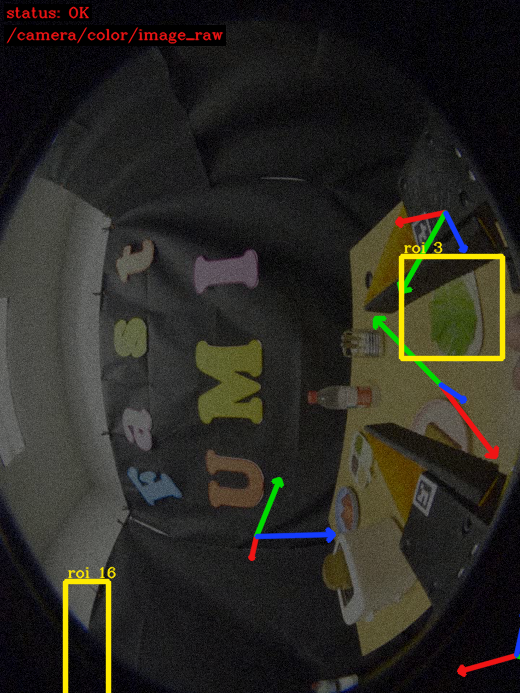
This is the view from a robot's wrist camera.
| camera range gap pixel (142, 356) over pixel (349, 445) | 23.4 centimeters |
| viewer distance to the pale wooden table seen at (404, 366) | 41.1 centimeters |
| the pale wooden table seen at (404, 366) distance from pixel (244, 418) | 75.8 centimeters |
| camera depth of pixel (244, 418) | 96.7 centimeters |
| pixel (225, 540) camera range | 90.7 centimeters |
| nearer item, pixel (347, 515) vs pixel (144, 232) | pixel (347, 515) |
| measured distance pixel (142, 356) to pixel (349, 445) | 111.8 centimeters |
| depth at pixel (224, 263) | 94.4 centimeters |
